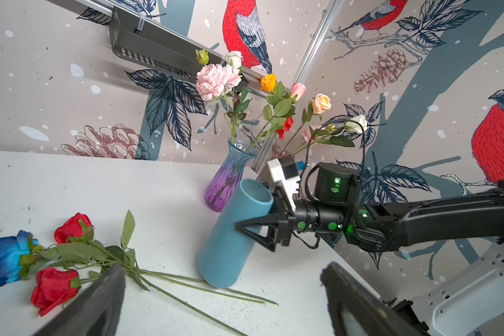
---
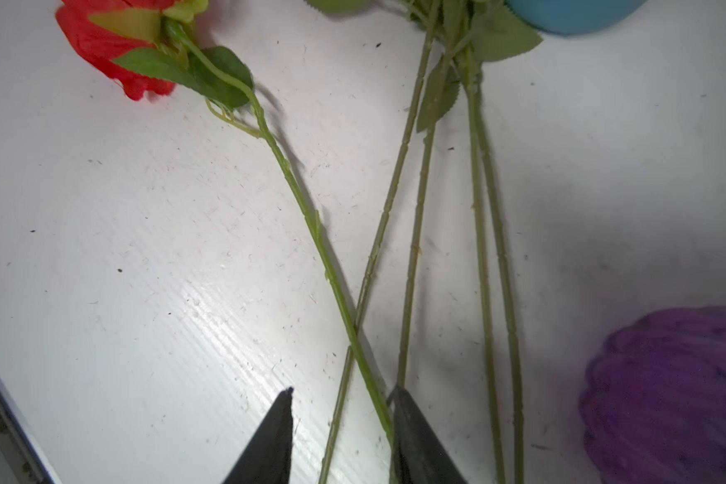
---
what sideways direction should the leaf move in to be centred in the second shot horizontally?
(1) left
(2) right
(1) left
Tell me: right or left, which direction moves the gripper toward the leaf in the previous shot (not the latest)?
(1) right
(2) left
(2) left
